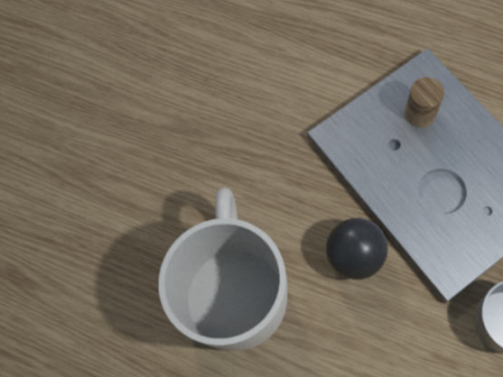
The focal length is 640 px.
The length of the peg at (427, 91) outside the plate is 35 mm.
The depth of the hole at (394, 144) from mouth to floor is 6 mm.
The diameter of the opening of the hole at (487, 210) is 7 mm.
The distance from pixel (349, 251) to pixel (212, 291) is 102 mm.
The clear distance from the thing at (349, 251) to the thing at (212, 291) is 32 mm.
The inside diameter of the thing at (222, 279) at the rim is 70 mm.
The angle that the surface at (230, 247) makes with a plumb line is 4°.
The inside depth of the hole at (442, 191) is 6 mm.
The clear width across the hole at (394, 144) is 9 mm.
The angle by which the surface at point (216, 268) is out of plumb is 90°.
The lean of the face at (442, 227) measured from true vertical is 90°.
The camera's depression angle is 70°.
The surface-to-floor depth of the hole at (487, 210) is 4 mm.
